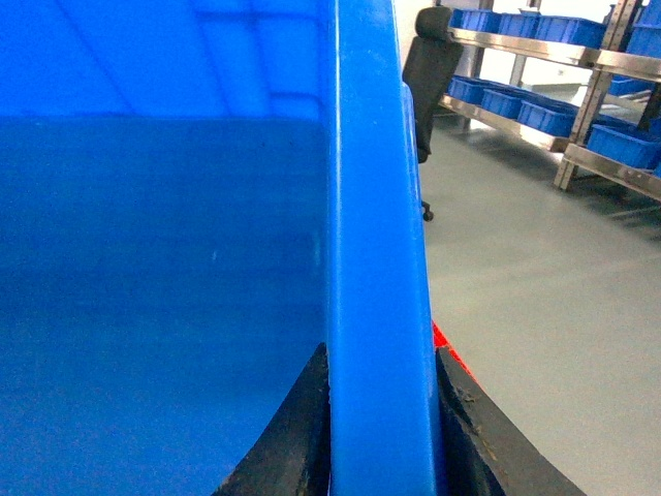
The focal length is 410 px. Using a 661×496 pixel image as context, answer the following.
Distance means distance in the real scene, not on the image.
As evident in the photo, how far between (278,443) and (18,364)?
0.754ft

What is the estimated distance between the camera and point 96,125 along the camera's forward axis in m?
0.28

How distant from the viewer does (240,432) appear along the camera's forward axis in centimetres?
20.7

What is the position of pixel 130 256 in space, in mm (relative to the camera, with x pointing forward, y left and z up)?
(249, 125, 0)

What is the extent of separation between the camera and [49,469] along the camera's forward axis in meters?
0.20

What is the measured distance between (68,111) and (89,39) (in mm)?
73

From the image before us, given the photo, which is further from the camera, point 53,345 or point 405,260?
point 53,345

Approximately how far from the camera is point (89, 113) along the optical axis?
0.28m

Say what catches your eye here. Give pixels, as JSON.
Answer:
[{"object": "smooth grey industrial floor", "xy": [537, 309]}]

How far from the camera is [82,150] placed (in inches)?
10.86

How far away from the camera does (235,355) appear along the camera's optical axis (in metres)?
0.23

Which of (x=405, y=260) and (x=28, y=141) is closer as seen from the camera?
(x=405, y=260)

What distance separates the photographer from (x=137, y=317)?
0.772ft

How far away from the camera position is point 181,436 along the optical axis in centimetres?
20.8

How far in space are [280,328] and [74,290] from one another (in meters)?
0.12

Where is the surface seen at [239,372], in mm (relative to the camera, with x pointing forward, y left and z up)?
(221, 53, -62)

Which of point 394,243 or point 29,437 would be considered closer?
point 394,243

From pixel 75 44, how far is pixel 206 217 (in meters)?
0.12
